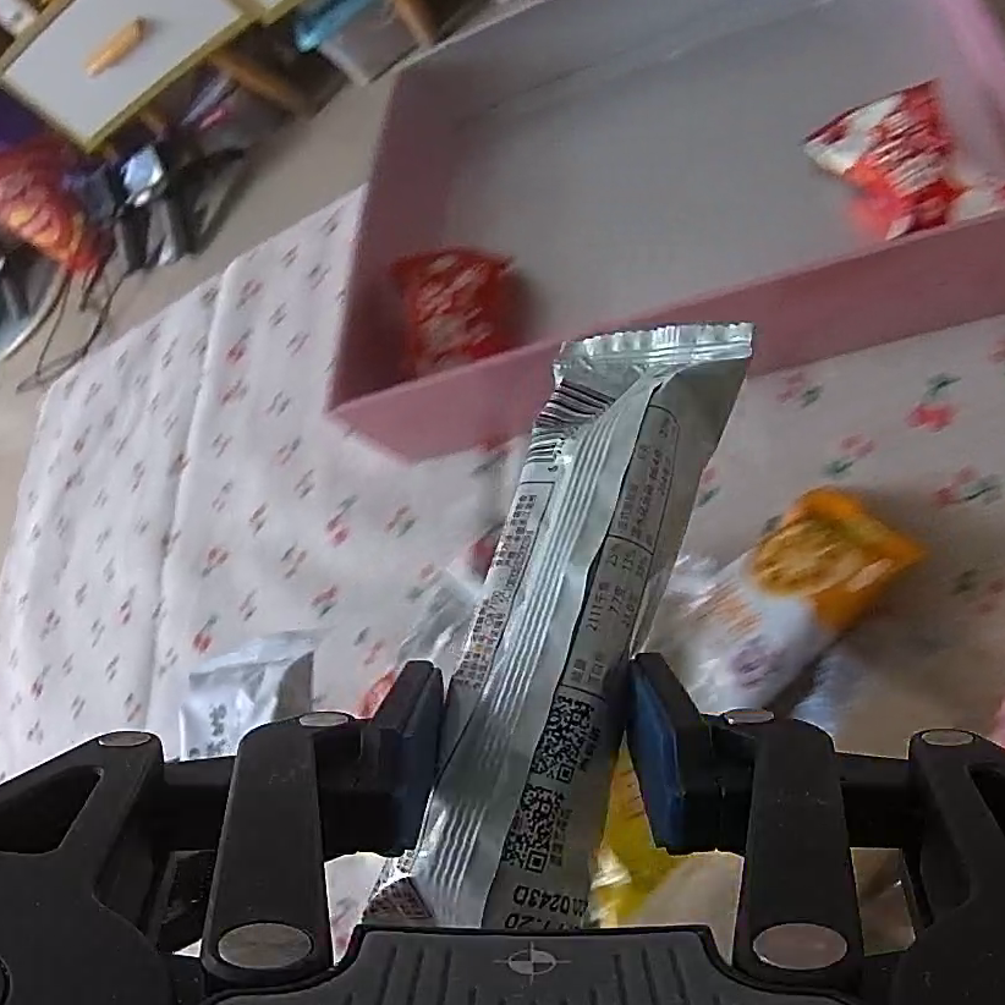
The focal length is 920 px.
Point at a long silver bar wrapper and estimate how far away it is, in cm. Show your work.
Pixel: (578, 657)
Opposite edges: (484, 594), (645, 640)
Size in the image = √((645 − 484)² + (640 − 594)²) = 167 px
Real size ≈ 2.3 cm
Depth = focal length × real size / size in the image = 920 × 2.3 / 167 = 12.7 cm
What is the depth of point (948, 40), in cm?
30.0
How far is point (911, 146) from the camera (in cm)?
25.6
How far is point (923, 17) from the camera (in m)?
0.311
